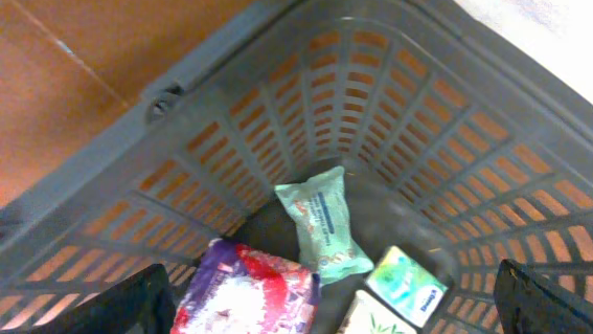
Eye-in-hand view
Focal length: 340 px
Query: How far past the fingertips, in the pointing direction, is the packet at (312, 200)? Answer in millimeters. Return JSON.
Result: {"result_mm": 252}
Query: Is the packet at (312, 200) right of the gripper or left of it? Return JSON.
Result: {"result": "left"}
